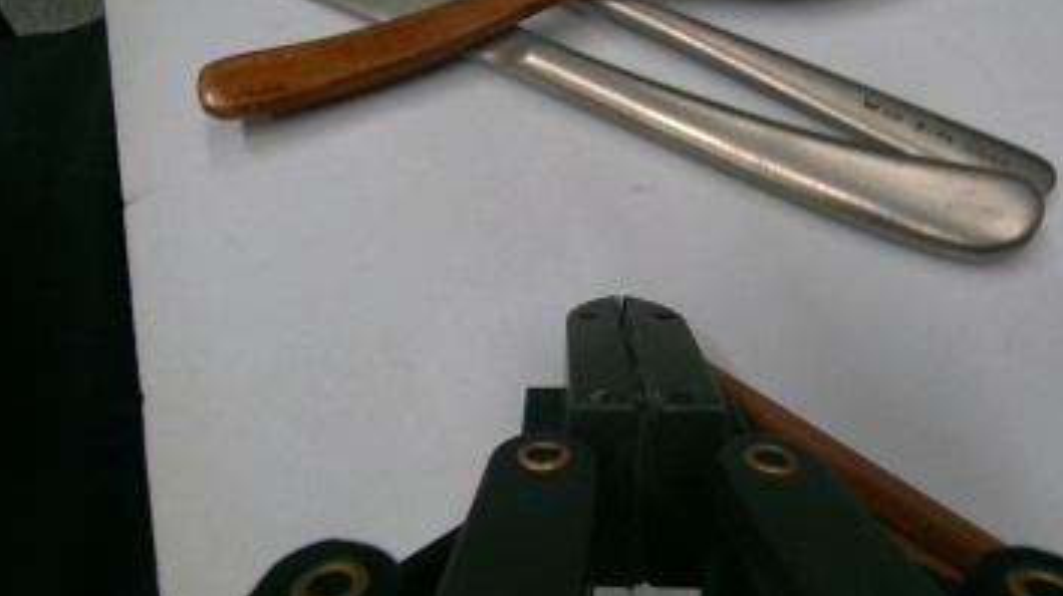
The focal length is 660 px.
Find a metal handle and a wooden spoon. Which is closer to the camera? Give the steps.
Metal handle: at (959, 209), depth ~ 11.9 cm
Wooden spoon: at (272, 82), depth ~ 14.5 cm
Compare the depths: 11.9 < 14.5
Answer: metal handle
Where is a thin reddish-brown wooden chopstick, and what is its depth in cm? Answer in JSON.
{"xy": [941, 537], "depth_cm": 7.9}
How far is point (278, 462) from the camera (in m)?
0.117
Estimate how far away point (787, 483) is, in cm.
6.3
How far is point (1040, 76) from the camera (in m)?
0.137
